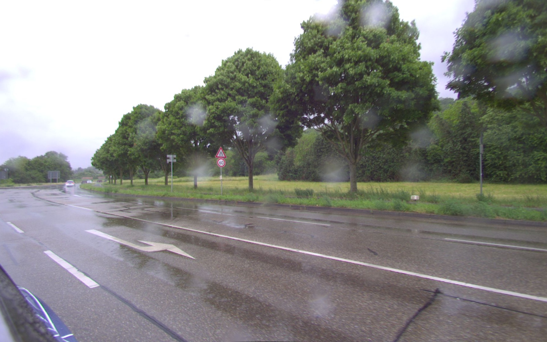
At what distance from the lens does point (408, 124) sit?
1936 centimetres

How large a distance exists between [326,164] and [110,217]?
44.9 m

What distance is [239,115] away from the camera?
820 inches

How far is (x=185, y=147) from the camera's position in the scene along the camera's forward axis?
29.3 meters

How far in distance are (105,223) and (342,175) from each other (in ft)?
147

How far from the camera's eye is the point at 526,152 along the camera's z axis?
34.2 metres

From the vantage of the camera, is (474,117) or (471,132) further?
(474,117)

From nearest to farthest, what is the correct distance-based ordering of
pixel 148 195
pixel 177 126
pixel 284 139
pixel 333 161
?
1. pixel 284 139
2. pixel 148 195
3. pixel 177 126
4. pixel 333 161

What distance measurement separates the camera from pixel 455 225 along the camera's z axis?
30.9 ft

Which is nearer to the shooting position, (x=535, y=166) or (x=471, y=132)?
(x=535, y=166)

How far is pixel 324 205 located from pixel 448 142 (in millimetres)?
38688

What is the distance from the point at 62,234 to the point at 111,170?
238 ft

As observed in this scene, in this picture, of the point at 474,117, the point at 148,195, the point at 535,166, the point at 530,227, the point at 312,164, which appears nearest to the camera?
the point at 530,227

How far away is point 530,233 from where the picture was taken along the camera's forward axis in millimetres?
8323

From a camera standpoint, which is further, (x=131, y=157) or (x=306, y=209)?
(x=131, y=157)

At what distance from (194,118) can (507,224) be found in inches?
840

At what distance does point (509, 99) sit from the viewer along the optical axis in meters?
13.1

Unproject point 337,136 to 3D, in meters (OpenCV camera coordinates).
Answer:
(4.98, -2.41, 20.77)

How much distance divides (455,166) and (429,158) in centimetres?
397

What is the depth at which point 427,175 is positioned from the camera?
136 feet

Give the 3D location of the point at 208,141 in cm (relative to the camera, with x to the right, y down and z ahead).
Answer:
(-595, -270, 2768)

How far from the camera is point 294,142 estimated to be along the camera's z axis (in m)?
22.6

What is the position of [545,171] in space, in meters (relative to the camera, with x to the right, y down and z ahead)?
(30.34, 0.15, 31.25)
